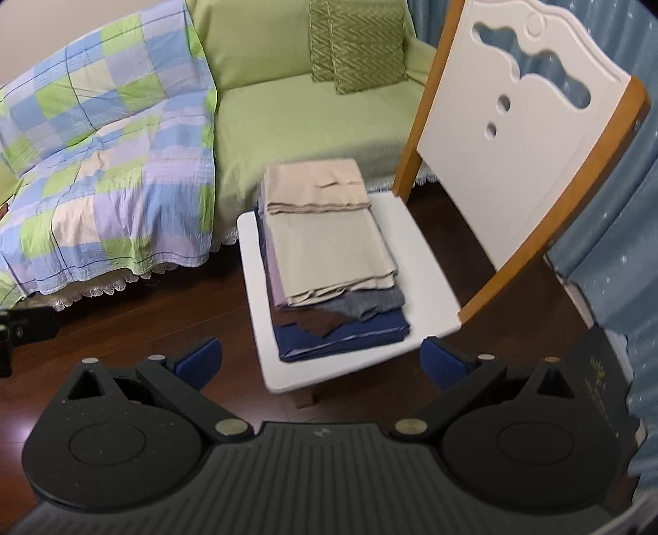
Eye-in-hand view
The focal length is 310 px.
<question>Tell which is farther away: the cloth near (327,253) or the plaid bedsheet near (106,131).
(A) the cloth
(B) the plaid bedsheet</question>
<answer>B</answer>
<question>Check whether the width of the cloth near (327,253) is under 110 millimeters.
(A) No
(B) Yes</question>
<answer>A</answer>
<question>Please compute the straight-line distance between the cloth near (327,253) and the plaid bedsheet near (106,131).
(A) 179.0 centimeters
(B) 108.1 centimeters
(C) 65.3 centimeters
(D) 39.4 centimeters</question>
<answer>B</answer>
